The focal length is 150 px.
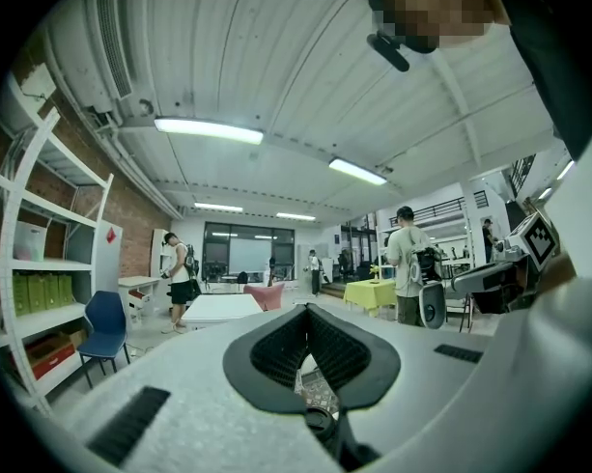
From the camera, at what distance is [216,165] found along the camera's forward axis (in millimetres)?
2348

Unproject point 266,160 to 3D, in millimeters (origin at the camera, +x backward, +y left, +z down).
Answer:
(-2319, 524, -1306)

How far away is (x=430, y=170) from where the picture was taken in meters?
2.15

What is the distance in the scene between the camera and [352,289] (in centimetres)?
235.4

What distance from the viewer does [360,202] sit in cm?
391.7

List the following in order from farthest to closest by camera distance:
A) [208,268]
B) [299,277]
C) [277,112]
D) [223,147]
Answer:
[299,277], [208,268], [223,147], [277,112]

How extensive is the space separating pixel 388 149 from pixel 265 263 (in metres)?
4.81

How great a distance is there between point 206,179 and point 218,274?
3.19 meters

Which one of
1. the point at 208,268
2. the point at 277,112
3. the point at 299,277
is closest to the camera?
the point at 277,112

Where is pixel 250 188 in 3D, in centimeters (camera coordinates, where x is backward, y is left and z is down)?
(-328.1, 107.9, -112.8)

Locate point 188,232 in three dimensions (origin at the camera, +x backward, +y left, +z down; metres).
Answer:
(-4.172, 3.487, -0.125)

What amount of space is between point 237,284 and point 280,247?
2028 mm

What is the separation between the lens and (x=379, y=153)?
2.01m

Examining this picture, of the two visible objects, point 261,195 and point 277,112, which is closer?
point 277,112

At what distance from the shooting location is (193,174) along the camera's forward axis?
2.52m

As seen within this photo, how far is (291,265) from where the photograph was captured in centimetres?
545.0

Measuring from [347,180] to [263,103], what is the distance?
214.3cm

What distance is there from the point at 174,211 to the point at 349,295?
15.613 feet

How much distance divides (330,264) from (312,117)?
15.916 ft

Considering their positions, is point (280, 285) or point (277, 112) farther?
point (280, 285)

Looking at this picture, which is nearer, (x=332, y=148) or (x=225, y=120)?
(x=225, y=120)

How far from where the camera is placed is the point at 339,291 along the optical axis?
454.8cm

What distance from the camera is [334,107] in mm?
1313
